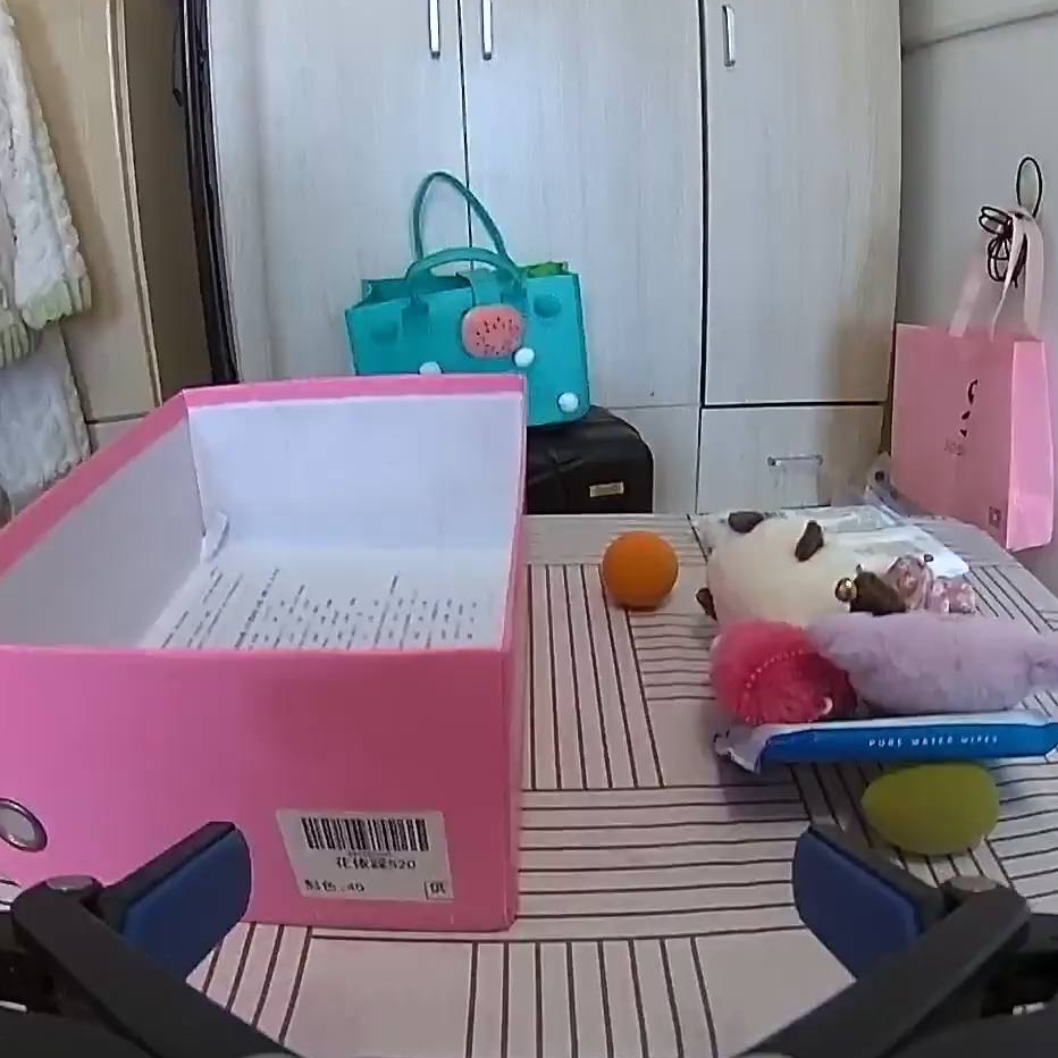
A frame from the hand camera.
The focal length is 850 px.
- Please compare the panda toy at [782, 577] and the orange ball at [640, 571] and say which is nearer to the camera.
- The panda toy
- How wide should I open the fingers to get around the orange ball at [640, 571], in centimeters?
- ~4.2cm
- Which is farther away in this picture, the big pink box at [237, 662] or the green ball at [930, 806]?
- The green ball
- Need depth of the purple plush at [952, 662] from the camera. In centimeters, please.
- ~26.8cm
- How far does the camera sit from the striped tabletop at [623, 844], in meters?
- ~0.302m
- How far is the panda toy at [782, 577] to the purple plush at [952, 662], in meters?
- ~0.101m
